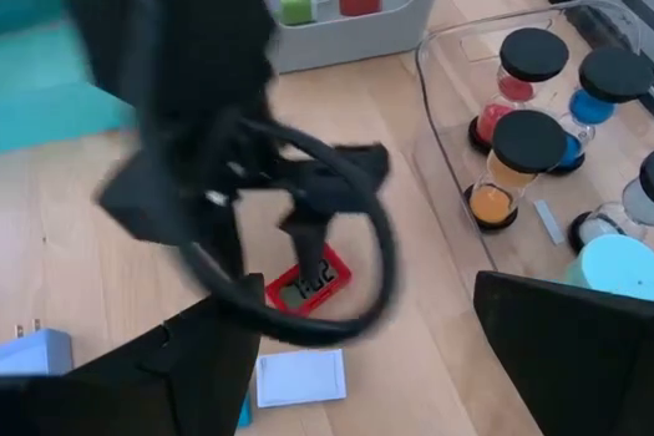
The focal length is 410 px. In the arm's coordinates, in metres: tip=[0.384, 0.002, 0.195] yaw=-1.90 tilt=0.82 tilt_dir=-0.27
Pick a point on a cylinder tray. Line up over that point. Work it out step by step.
Cylinder tray: pixel (464, 150)
Where the gripper would land: (369, 374)
Error right in the picture: about 0.093 m
Error up in the picture: about 0.195 m
Picture right, in the arm's axes = (cos(yaw), sin(yaw)) = (cos(-1.90), sin(-1.90)) = (-0.323, -0.946)
Picture up, in the arm's axes = (-sin(yaw), cos(yaw)) = (0.946, -0.323)
Move = error right * picture right + error up * picture up = 0.093 * (-0.323, -0.946) + 0.195 * (0.946, -0.323) = (0.154, -0.151) m
Target = tip + move = (0.384, 0.002) + (0.154, -0.151) = (0.538, -0.149) m
Length of the move = sqrt(0.154^2 + (-0.151)^2) = 0.216 m
Lined up before the move (within 0.02 m)? 0.216 >= 0.02, so no
